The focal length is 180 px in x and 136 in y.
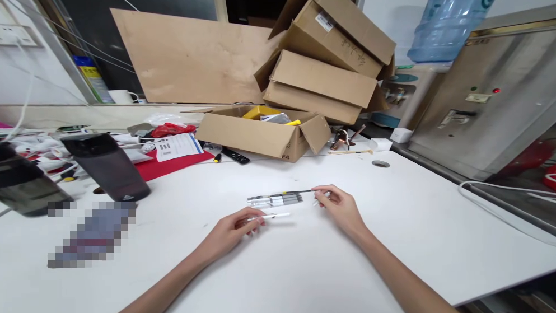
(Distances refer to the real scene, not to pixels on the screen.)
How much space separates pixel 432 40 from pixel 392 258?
120.8 cm

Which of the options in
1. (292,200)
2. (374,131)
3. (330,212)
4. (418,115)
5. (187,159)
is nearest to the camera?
(330,212)

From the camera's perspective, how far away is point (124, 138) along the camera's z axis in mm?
744

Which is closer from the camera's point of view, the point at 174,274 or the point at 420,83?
the point at 174,274

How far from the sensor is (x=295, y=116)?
87.6 cm

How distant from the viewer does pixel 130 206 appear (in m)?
0.468

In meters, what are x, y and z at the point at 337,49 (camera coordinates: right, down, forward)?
(0.244, -0.570, 0.685)

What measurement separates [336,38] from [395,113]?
590mm

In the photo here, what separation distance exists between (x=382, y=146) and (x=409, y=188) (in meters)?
0.329

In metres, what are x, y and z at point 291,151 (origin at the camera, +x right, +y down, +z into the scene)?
(0.052, -0.024, 0.646)

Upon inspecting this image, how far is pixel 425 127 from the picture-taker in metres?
0.682

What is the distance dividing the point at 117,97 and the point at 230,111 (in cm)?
70.8

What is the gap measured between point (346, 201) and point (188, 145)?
684 millimetres

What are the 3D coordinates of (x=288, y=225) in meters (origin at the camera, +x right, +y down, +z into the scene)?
(0.025, 0.208, 0.398)

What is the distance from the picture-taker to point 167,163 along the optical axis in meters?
0.674

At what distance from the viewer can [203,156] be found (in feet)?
2.340

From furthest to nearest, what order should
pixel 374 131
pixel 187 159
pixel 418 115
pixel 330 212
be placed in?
pixel 374 131, pixel 418 115, pixel 187 159, pixel 330 212

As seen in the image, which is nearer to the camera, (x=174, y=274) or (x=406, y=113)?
(x=174, y=274)

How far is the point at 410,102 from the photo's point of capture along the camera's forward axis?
0.824 m

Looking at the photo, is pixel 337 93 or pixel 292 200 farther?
pixel 337 93

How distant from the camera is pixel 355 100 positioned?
745 mm

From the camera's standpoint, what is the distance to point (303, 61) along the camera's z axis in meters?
0.738

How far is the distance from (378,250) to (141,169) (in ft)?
2.445
